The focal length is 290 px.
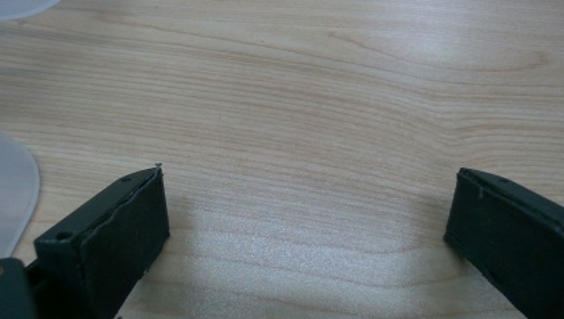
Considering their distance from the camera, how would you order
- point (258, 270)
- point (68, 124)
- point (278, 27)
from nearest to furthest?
point (258, 270), point (68, 124), point (278, 27)

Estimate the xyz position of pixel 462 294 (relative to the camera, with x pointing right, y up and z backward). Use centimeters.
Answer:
(5.5, -4.1, -8.7)

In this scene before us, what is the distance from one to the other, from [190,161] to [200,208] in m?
0.019

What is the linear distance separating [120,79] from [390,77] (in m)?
0.118

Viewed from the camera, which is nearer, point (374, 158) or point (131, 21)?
point (374, 158)

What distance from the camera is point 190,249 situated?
0.308ft

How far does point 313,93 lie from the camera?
122mm

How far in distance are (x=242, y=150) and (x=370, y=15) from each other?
0.317 ft

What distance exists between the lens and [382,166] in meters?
0.107

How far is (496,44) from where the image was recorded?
135 millimetres

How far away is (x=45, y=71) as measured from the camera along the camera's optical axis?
129mm

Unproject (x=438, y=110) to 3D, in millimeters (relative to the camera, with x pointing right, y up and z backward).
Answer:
(64, 20, -118)

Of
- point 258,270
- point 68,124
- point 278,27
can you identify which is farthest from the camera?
point 278,27

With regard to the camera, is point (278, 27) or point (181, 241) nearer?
point (181, 241)

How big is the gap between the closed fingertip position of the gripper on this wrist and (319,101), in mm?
32

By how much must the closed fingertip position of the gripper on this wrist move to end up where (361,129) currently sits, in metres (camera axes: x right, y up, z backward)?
(0.023, 0.018, -0.002)

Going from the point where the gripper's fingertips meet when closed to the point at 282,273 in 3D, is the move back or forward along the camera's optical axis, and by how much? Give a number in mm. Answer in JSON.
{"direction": "back", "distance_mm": 22}

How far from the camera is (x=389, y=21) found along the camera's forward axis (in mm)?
141

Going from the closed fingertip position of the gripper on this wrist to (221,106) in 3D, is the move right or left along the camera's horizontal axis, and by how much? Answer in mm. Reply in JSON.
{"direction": "left", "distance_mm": 34}

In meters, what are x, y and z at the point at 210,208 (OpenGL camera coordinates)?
(-0.024, -0.017, -0.100)

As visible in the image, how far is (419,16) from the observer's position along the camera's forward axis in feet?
0.470

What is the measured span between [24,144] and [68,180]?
1.02 inches

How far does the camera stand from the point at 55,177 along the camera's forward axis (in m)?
0.105

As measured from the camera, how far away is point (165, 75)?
12.7 cm

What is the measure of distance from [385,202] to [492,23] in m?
0.114

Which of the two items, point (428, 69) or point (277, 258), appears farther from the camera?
point (428, 69)

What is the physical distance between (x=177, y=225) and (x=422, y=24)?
0.470 ft
